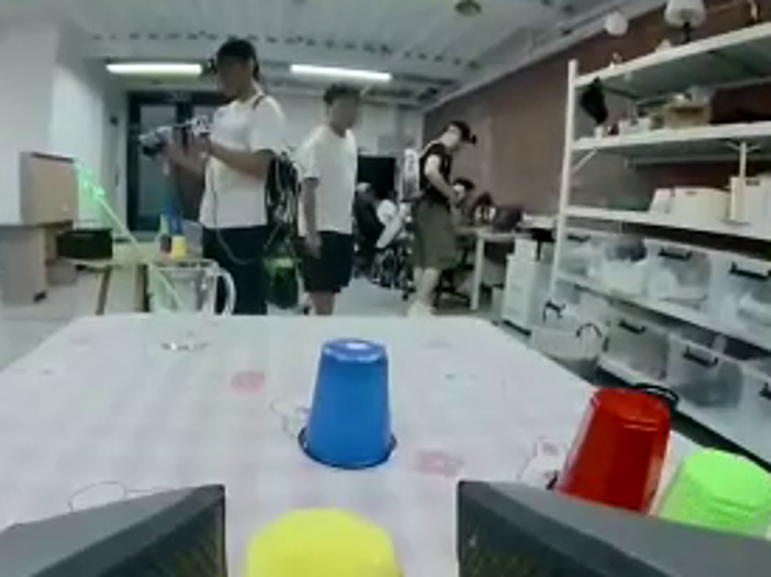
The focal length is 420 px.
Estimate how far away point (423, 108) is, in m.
5.876
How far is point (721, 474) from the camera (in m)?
0.143
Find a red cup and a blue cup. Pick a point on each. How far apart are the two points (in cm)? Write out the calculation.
Red cup: at (620, 448), depth ≈ 20.4 cm
Blue cup: at (350, 403), depth ≈ 27.6 cm
Offset in the image plane ≈ 15.0 cm
Depth offset = 27.6 − 20.4 = 7.2 cm
Straight-line distance = √(offset in the image plane² + depth offset²) = √(15.0² + 7.2²) = 16.6 cm
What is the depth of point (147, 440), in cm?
28.9
